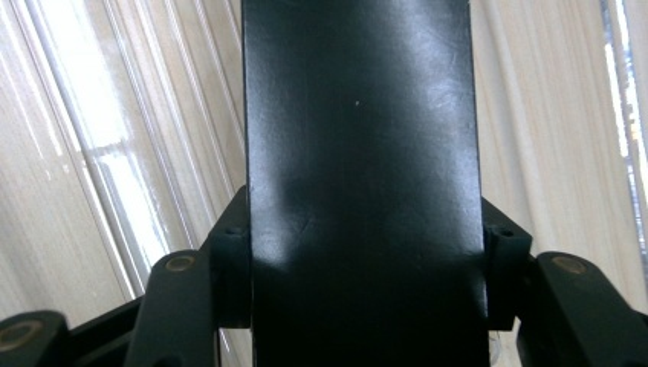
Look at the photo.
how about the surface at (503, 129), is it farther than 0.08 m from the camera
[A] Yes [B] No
[A]
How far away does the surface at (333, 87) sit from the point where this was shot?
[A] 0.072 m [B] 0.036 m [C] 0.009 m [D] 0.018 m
[A]
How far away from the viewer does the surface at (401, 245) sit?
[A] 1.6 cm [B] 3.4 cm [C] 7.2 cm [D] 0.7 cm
[C]
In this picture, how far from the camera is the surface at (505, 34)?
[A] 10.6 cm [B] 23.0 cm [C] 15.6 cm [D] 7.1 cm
[C]
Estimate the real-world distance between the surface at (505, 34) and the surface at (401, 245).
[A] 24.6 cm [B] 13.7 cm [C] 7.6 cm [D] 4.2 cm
[B]
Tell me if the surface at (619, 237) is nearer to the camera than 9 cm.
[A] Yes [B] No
[B]
